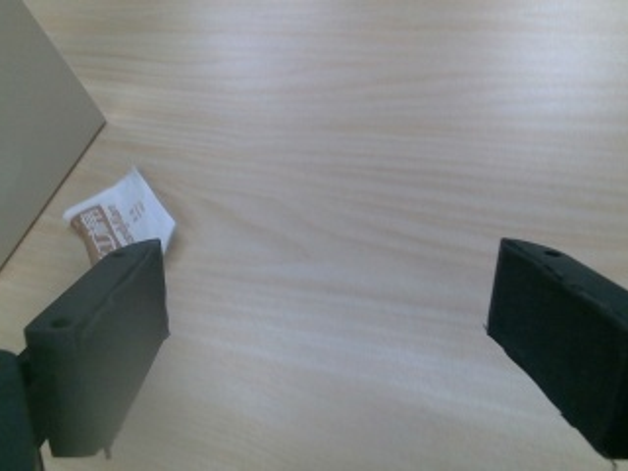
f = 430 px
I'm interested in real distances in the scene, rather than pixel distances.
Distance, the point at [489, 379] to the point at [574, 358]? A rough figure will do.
About 97 millimeters.
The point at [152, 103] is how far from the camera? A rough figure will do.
About 279 millimeters.
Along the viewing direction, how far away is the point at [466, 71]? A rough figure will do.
About 252 millimeters.
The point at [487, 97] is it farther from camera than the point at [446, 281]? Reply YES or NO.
YES.
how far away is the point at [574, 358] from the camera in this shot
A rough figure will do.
About 78 millimeters.
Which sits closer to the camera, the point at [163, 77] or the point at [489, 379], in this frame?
The point at [489, 379].
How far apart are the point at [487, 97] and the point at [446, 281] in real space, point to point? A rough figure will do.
About 115 millimeters.
